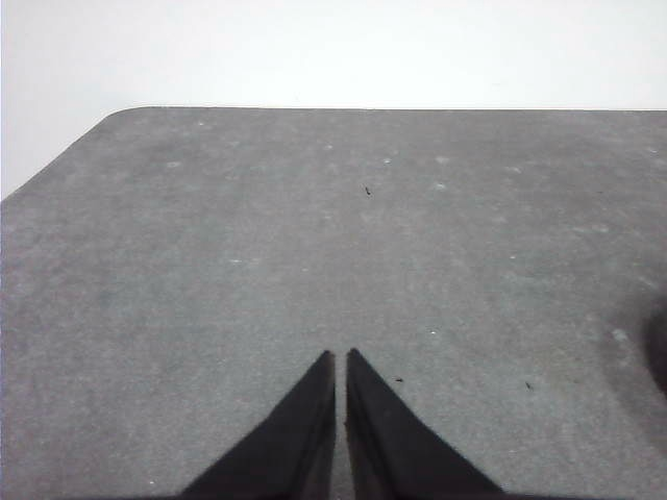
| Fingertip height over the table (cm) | 11.6 |
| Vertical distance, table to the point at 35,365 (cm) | 0.0 |
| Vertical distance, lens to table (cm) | 20.8 |
